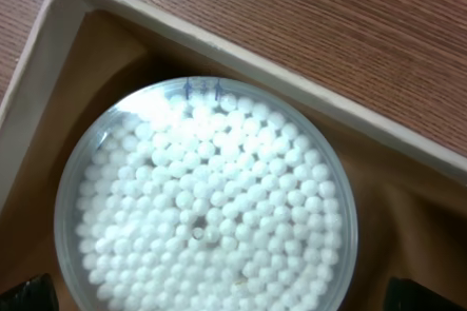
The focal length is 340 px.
Query: how far do my fingers have to go to hit the translucent round jar, each way
Result: left: 6 mm, up: 22 mm, forward: 5 mm
